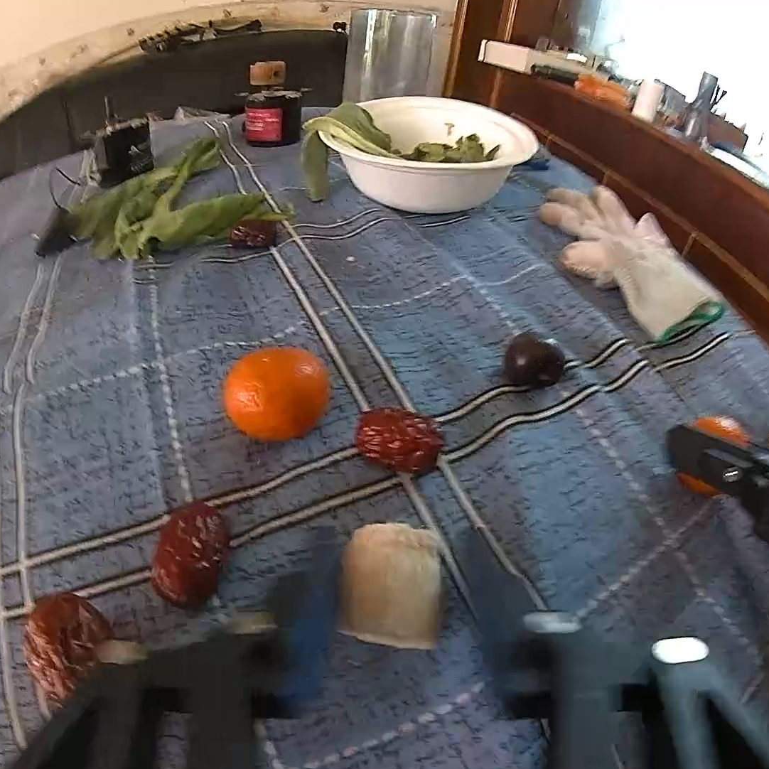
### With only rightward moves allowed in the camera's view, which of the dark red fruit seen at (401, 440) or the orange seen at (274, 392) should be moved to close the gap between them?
the orange

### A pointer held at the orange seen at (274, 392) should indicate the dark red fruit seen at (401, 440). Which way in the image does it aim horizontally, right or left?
right

